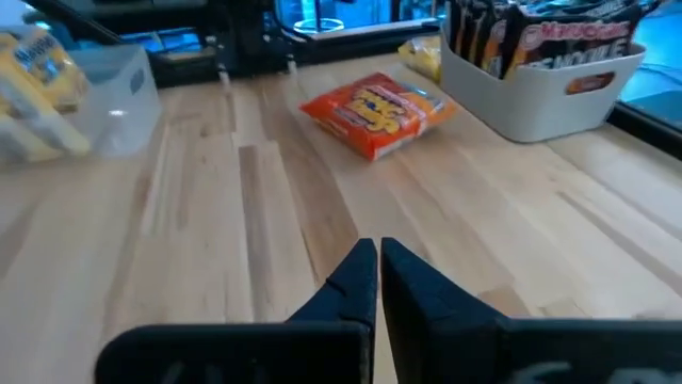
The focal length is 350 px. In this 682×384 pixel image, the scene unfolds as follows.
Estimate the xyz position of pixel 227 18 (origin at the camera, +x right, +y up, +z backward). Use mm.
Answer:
(-176, 256, -507)

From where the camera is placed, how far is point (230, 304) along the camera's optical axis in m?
0.233

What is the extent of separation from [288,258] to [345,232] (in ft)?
0.166

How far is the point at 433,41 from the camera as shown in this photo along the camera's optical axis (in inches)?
20.91

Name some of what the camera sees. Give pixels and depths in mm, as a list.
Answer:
- packet (373,111): 360 mm

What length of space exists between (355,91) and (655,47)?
368.1 cm

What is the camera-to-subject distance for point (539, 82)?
0.317 meters

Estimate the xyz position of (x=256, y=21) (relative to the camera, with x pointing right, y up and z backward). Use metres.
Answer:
(-0.136, 0.256, -0.518)

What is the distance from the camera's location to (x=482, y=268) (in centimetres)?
24.6

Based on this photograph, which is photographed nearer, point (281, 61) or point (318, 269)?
point (318, 269)

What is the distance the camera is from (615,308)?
0.709ft

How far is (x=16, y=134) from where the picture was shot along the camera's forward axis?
349mm

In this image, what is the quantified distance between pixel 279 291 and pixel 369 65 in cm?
43.4

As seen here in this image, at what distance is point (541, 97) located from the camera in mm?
327

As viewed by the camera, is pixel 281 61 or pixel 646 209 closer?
pixel 646 209

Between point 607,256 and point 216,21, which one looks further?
point 216,21

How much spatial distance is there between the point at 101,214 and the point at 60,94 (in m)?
0.159

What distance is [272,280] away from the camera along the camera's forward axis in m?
0.247
